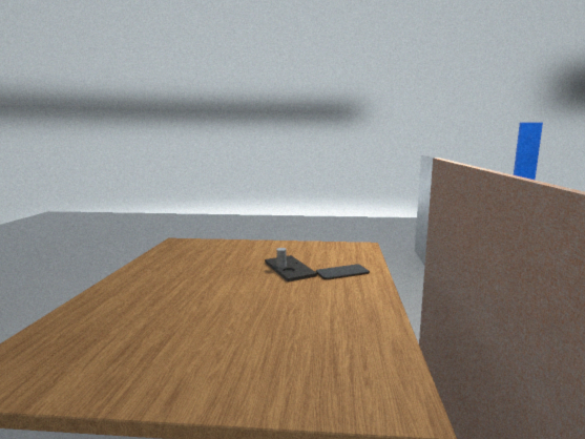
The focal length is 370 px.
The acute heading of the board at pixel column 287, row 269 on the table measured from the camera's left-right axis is 65 deg.
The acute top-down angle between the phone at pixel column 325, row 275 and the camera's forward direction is 71 deg.
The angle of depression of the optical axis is 13 deg.
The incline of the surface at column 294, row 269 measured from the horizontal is 3 deg.
